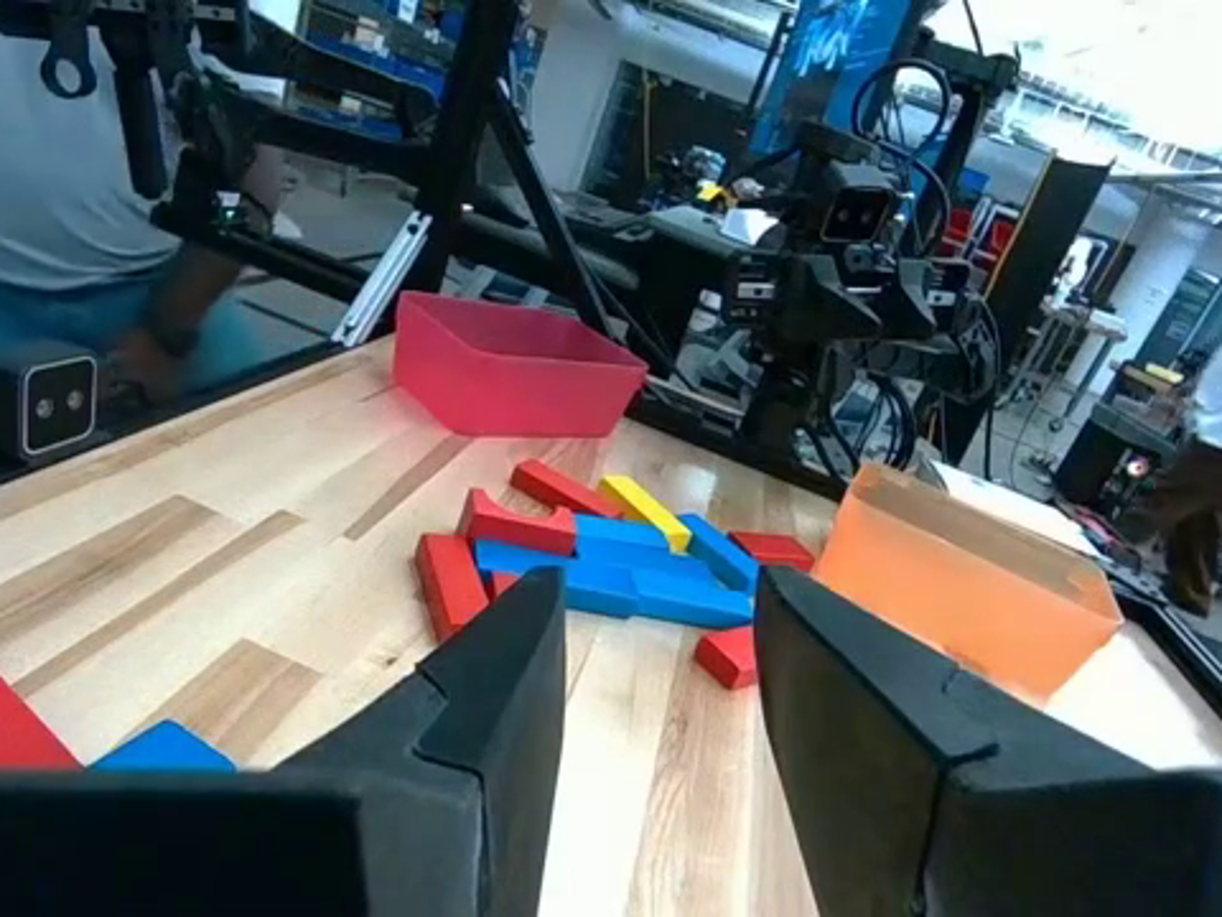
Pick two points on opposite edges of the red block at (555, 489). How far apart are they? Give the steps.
Real span ≈ 7.5 cm
Edges: (515, 469), (615, 519)
Span in the image = √((615 − 515)² + (519 − 469)²) = 112 px
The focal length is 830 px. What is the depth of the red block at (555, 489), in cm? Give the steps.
Depth = focal length × real span / span in the image = 830 × 7.5 / 112 = 55.6 cm
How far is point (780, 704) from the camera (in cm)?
9.3
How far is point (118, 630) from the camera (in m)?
0.316
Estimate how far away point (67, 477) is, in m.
0.393
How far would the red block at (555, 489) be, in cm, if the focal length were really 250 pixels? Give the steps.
Depth = focal length × real span / span in the image = 250 × 7.5 / 112 = 16.7 cm
